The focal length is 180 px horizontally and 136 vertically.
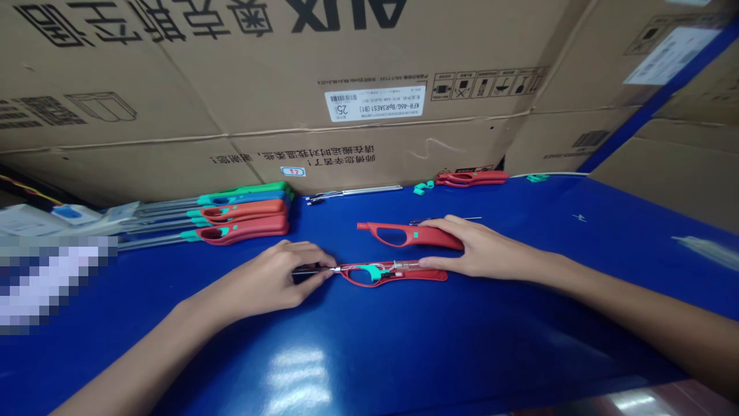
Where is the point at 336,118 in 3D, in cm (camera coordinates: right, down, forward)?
(-6.1, -18.3, 28.7)

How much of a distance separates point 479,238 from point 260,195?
359mm

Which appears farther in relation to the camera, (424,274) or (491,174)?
(491,174)

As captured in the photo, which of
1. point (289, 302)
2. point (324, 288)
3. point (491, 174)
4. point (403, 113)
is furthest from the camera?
point (491, 174)

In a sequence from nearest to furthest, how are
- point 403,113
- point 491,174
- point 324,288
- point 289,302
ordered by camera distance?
point 289,302
point 324,288
point 403,113
point 491,174

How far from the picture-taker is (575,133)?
0.38 m

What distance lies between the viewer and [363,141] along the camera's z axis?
0.33 m

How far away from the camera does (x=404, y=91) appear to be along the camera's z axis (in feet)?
0.87

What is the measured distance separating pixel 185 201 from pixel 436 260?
448mm

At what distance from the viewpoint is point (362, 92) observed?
0.859 ft

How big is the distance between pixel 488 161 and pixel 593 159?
10.58 inches

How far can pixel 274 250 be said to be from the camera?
7.72 inches

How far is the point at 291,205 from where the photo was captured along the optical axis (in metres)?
0.37

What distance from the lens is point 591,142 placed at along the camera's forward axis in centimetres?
40.6

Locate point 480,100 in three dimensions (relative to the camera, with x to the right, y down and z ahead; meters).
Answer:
(0.163, -0.219, 0.287)

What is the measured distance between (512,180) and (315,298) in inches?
20.10

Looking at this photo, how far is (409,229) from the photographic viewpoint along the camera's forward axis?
24.5cm

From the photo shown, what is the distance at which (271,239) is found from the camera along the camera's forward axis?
12.20 inches

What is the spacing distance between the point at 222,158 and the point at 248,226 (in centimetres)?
17.3

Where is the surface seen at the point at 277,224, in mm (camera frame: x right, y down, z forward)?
(-157, 35, 295)

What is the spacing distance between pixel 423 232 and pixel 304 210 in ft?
0.81
